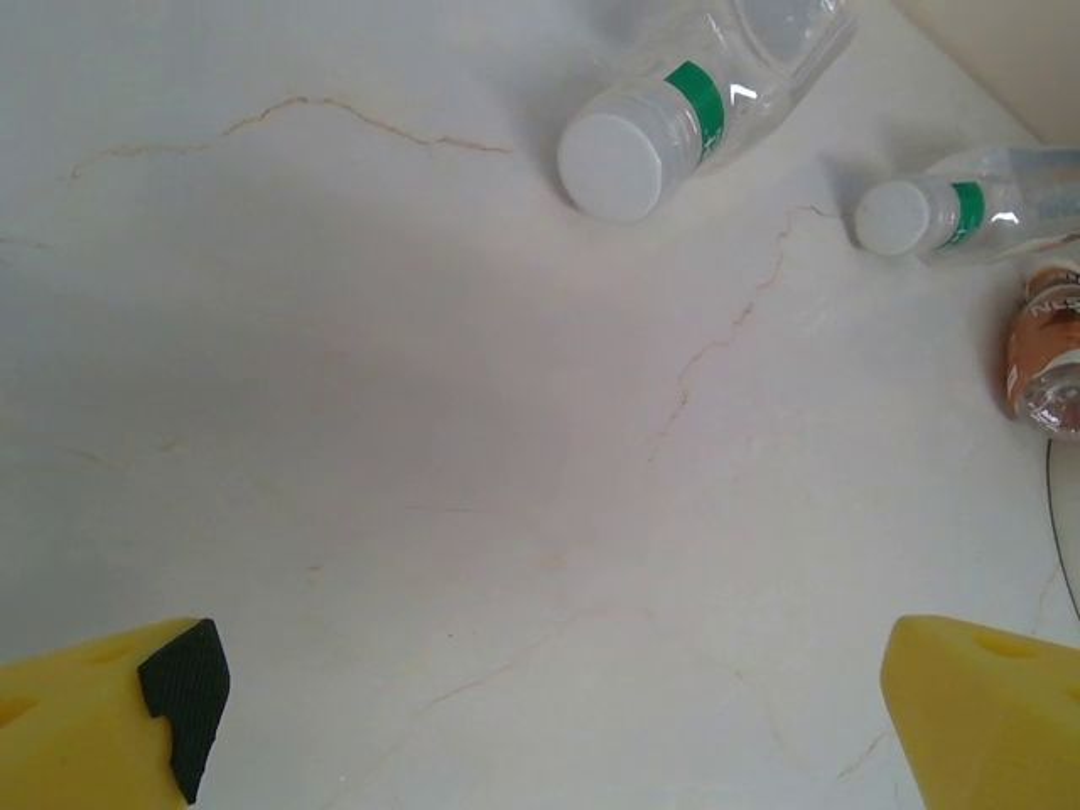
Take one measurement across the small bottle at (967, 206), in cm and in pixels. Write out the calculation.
Actual span ≈ 5.9 cm
Edge pixels: (966, 151), (969, 261)
Span in pixels = sqrt((969 - 966)^2 + (261 - 151)^2) = 110 px
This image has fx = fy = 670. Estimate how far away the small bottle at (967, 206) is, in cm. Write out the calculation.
Distance from the camera = focal length * actual span / span in pixels = 670 * 5.9 / 110 = 35.9 cm
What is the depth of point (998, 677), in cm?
7.1
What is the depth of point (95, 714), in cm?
6.9
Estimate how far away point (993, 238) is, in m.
0.352
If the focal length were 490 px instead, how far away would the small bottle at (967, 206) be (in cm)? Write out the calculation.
Distance from the camera = focal length * actual span / span in pixels = 490 * 5.9 / 110 = 26.3 cm
